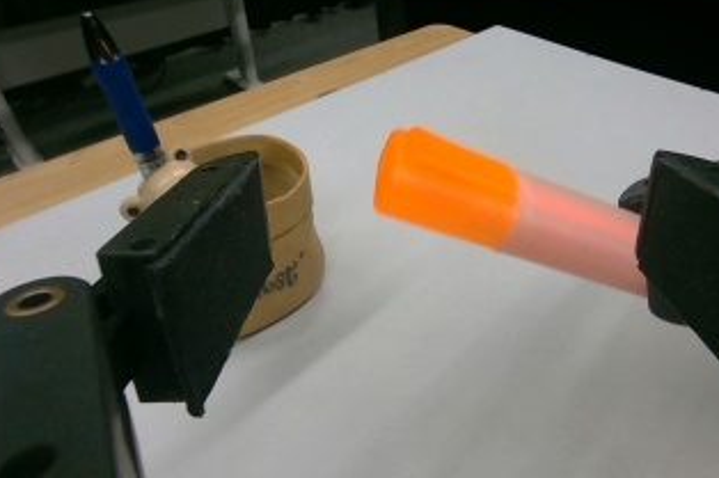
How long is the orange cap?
roughly 4 centimeters

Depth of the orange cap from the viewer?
roughly 12 centimeters

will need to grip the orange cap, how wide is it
roughly 2 centimeters

